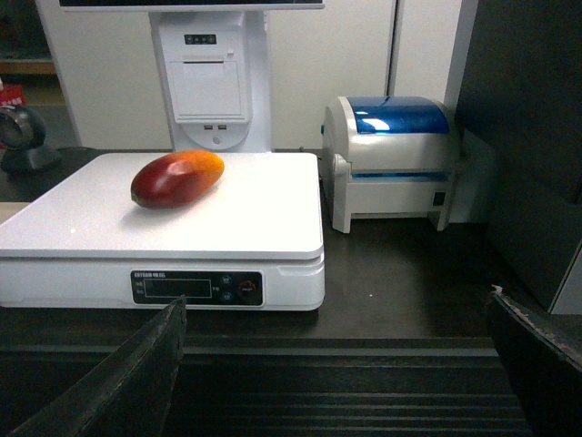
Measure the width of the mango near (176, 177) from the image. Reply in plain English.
The mango near (176, 177) is roughly 2.3 inches across.
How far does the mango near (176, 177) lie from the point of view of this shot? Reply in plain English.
The mango near (176, 177) is at a depth of 15.6 inches.
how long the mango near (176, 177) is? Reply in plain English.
At its longest, the mango near (176, 177) measures roughly 4.4 inches.
